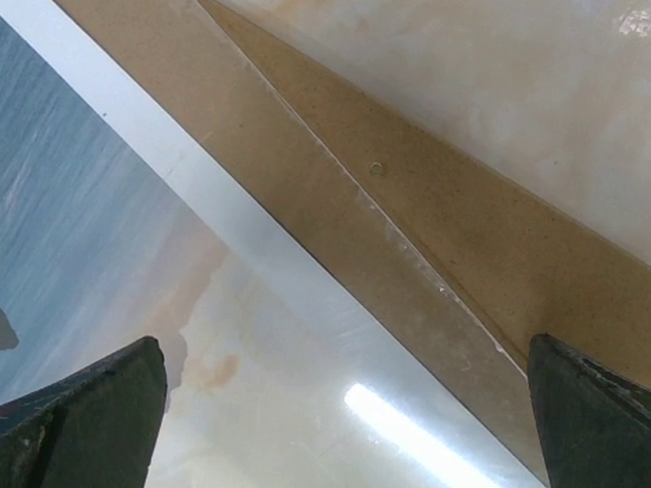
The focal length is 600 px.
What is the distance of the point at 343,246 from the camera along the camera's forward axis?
0.16 meters

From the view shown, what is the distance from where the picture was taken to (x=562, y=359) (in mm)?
122

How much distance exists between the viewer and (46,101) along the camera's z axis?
187mm

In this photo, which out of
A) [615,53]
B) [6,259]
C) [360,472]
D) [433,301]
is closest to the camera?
[615,53]

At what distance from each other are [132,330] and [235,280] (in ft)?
0.15

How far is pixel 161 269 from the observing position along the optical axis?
185 mm

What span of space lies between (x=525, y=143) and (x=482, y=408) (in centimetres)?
6.9

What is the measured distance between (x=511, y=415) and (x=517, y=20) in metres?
0.10

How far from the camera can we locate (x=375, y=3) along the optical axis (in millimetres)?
145

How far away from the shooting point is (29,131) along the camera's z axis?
192 mm

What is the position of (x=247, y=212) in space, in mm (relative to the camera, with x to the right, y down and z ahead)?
(-21, -8, 169)

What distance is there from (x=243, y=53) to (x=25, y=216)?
0.10 m

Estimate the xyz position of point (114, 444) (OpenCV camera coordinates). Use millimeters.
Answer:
(-40, 39, 116)

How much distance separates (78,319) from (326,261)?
9.5 cm

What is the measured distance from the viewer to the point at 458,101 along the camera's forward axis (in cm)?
14.2

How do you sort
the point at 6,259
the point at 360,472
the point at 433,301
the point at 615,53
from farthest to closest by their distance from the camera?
1. the point at 6,259
2. the point at 360,472
3. the point at 433,301
4. the point at 615,53

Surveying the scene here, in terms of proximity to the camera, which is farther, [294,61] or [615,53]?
[294,61]

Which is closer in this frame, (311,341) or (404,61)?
(404,61)

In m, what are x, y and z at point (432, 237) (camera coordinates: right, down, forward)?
(0.027, -0.001, 0.150)

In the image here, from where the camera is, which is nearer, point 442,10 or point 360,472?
point 442,10

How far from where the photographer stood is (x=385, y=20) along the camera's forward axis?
0.475 ft

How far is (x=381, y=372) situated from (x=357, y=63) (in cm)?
8.2

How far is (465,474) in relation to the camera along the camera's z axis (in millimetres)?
162
